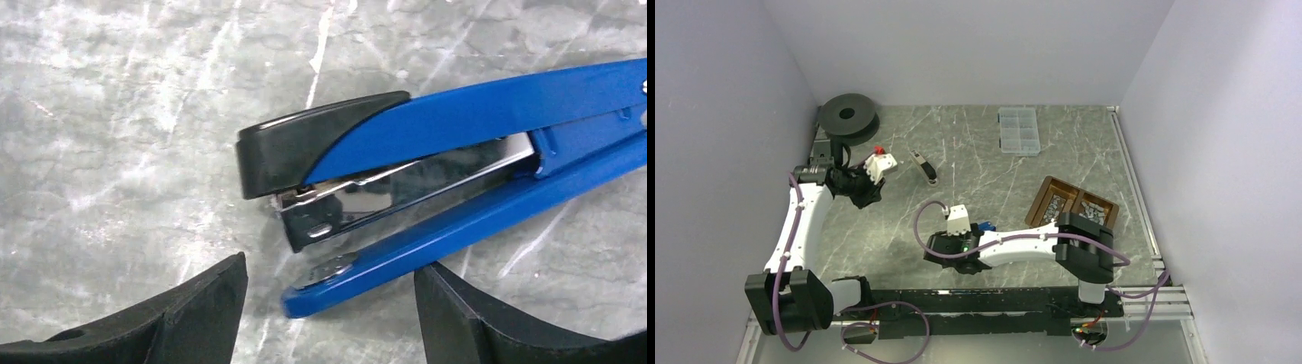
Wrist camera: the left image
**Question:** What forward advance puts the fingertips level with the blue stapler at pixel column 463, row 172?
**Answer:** 0.7 in

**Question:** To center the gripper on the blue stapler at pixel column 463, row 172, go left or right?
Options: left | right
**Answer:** right

